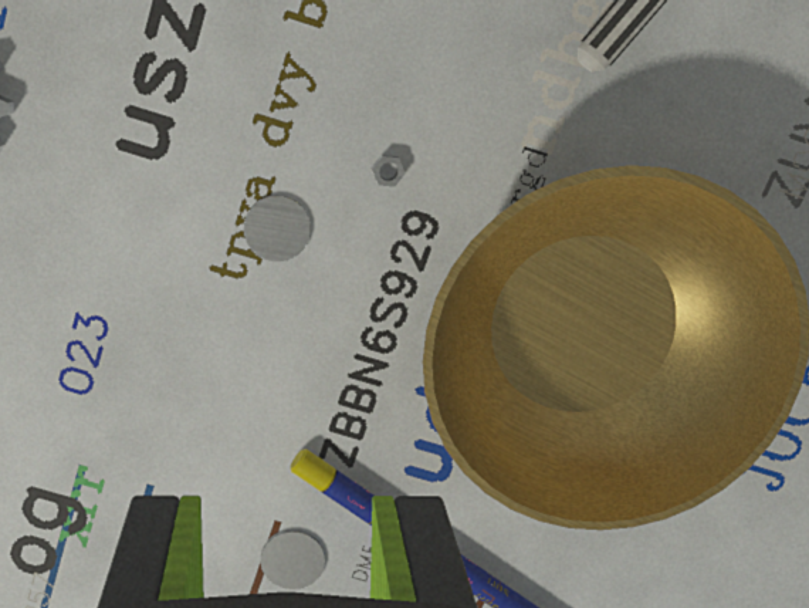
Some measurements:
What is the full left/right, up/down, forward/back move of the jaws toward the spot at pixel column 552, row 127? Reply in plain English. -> Move the gripper 0.088 m right, 0.025 m up and 0.242 m forward.
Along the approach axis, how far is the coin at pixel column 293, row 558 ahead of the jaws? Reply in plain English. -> Roughly 0.238 m ahead of the tips.
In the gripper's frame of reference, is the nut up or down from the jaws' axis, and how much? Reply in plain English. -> 0.008 m up.
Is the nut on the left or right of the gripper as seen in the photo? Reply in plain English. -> The answer is right.
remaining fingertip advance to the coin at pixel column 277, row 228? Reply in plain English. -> Around 0.239 m forward.
